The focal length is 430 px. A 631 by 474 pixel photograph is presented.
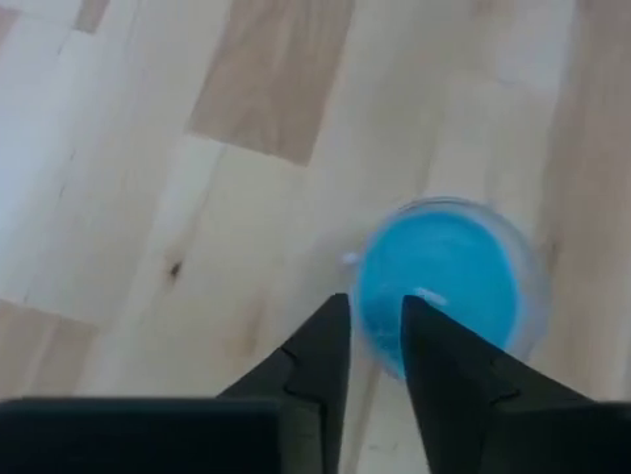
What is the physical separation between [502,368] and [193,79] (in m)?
0.14

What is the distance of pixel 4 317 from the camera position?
14.2cm

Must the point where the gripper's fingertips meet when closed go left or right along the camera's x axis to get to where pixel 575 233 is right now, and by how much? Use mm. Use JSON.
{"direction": "right", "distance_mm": 80}

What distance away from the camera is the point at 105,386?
5.49 inches

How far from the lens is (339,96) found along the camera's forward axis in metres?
0.16

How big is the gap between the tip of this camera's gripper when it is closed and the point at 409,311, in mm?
15

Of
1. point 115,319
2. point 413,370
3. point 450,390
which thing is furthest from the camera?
point 115,319

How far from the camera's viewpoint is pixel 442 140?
158mm

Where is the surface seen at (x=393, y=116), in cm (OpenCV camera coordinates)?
(2.9, -4.5, 15.9)

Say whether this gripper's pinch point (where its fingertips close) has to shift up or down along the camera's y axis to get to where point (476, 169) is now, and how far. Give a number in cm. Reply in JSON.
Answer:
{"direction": "up", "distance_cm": 4.4}

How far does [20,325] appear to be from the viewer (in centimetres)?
14.2

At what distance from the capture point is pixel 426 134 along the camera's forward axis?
15.8cm

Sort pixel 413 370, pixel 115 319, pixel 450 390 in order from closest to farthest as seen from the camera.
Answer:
pixel 450 390, pixel 413 370, pixel 115 319

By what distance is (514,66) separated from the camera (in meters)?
0.16

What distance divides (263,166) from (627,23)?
16.1 centimetres

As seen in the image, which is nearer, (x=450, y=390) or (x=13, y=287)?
(x=450, y=390)

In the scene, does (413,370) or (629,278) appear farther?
(629,278)

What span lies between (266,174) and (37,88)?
8.6 centimetres

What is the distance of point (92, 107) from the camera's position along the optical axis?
15.5 centimetres

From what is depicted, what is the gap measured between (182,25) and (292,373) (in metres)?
0.15

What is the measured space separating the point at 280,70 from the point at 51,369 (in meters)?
0.13

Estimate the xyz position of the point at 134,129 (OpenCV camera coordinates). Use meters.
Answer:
(-0.064, -0.038, 0.155)

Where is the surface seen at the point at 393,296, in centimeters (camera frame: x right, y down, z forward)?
(2.1, 1.6, 11.6)

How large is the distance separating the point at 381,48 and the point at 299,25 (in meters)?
0.03

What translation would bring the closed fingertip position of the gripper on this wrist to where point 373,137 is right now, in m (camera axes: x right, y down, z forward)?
(0.005, -0.056, 0.049)

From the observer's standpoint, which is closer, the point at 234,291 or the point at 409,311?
the point at 409,311

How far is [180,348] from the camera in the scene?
142 mm
